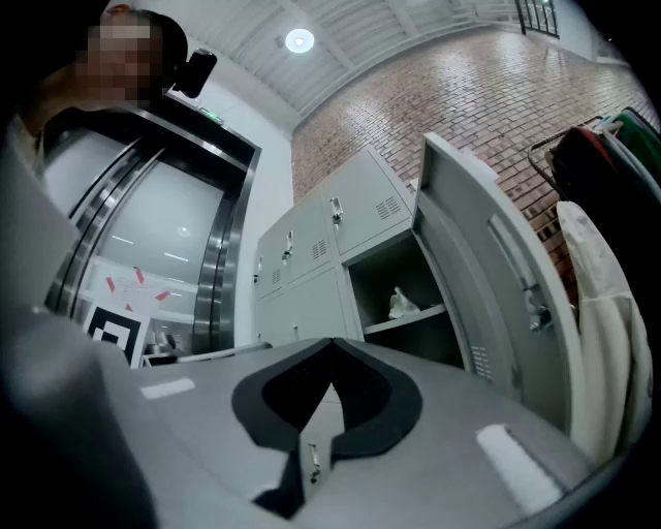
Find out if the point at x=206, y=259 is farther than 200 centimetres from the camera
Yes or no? no
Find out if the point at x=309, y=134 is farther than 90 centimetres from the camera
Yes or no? yes
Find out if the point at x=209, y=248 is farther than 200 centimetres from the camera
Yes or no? no
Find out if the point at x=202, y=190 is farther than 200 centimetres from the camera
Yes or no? no
